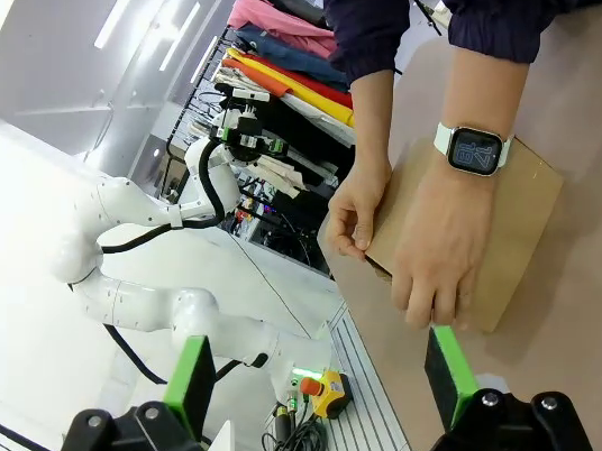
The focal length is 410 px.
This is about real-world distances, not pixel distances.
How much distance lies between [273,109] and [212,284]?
887 mm

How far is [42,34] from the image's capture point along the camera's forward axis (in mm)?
1911

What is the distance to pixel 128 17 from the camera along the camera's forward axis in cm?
301.8

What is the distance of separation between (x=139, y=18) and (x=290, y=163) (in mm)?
2477

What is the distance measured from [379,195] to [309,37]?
64.86 inches

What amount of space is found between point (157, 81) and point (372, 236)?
515.5 cm

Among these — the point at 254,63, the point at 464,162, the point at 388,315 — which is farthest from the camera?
the point at 254,63

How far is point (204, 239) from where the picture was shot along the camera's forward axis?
6.323ft

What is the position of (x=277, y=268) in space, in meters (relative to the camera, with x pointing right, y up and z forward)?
(-0.119, -0.223, 2.100)

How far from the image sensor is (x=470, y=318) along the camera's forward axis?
0.374 meters

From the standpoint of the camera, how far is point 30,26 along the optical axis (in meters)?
1.748

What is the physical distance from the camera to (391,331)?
559mm

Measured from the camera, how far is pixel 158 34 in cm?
397.4

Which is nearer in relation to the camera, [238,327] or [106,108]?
[238,327]

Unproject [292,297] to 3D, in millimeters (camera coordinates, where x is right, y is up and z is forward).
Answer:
(-44, -367, 2052)

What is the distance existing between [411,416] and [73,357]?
2187 mm

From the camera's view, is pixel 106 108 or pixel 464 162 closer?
pixel 464 162

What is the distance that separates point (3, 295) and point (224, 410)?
1408mm

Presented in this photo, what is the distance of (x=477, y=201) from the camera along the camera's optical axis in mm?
331

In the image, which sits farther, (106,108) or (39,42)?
(106,108)

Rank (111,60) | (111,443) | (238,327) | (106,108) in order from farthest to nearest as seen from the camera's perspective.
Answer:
(106,108) → (111,60) → (238,327) → (111,443)

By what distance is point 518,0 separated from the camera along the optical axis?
0.282 meters

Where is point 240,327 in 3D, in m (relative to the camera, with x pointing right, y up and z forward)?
(-0.137, -0.230, 0.902)
